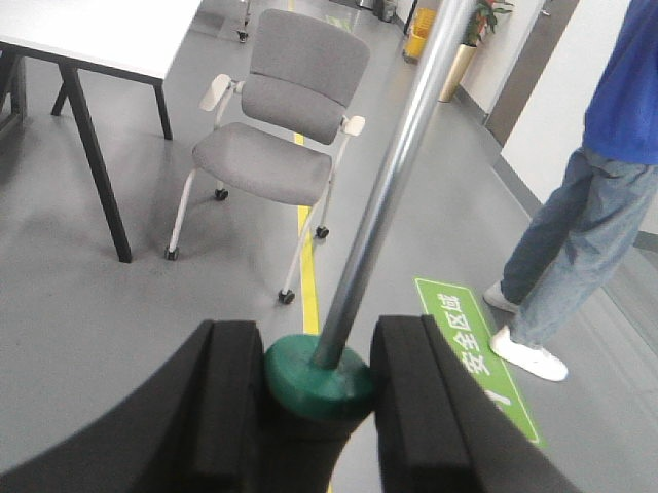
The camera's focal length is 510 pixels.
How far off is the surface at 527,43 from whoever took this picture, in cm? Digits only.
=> 395.2
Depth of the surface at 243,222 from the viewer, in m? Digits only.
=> 2.212
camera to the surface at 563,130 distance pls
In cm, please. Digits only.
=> 294.2
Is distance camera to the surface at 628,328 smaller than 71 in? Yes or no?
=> no
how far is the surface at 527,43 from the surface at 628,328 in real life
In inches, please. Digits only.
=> 97.1
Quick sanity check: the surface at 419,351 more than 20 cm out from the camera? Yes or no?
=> no
